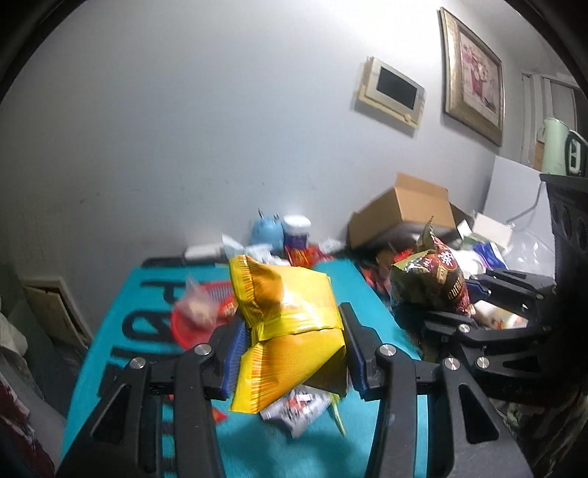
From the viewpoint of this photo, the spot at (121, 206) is 19.2 inches away.
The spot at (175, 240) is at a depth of 22.7 inches.
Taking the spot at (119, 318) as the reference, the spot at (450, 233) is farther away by 8.1 inches.
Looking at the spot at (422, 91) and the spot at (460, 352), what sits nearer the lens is the spot at (460, 352).
